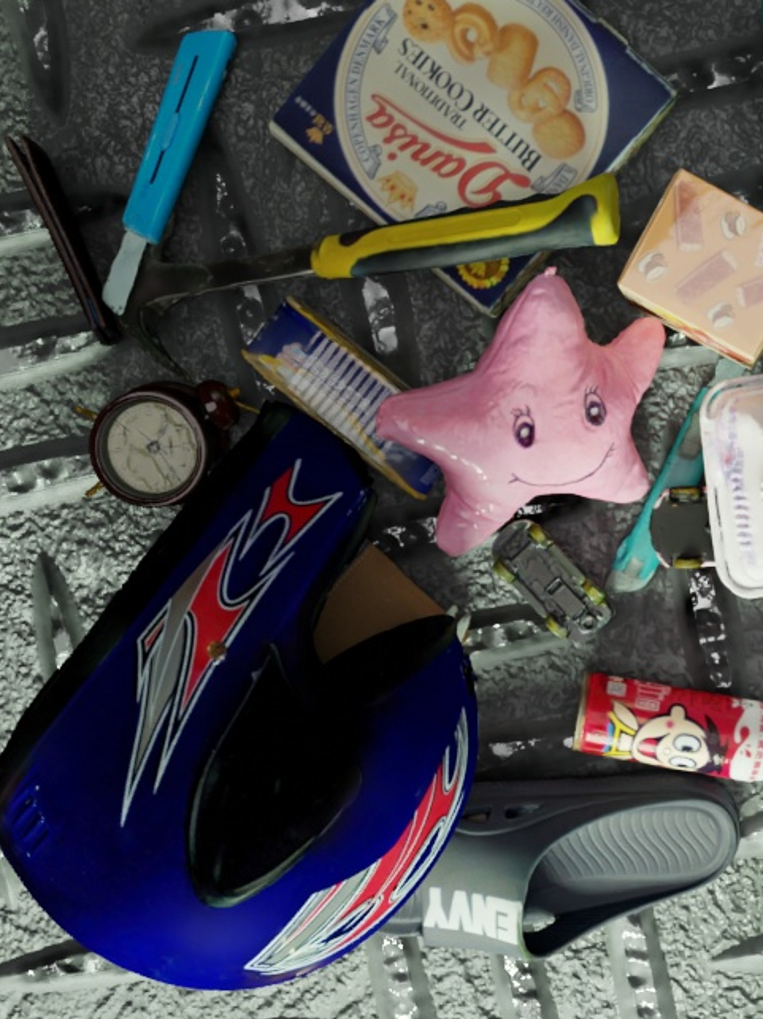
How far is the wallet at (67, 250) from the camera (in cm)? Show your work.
Opposite edges: (20, 134), (115, 344)
Actual span across the view: about 14.3 cm
Apparent span = sqrt((115 - 20)^2 + (344 - 134)^2) = 230 px
Focal length: about 1460 px
Depth = focal length * actual span / apparent span = 1460 * 14.3 / 230 = 90.8 cm
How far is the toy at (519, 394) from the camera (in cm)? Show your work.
Opposite edges: (414, 452), (662, 323)
Actual span across the view: about 16.8 cm
Apparent span = sqrt((662 - 414)^2 + (452 - 323)^2) = 280 px
Depth = focal length * actual span / apparent span = 1460 * 16.8 / 280 = 87.6 cm
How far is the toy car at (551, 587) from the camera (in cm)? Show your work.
Opposite edges: (501, 530), (596, 632)
Actual span across the view: about 9.2 cm
Apparent span = sqrt((596 - 501)^2 + (632 - 530)^2) = 139 px
Depth = focal length * actual span / apparent span = 1460 * 9.2 / 139 = 96.6 cm
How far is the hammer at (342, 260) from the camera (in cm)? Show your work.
Opposite edges: (123, 324), (621, 232)
Actual span across the view: about 30.2 cm
Apparent span = sqrt((621 - 123)^2 + (324 - 232)^2) = 506 px
Depth = focal length * actual span / apparent span = 1460 * 30.2 / 506 = 87.1 cm
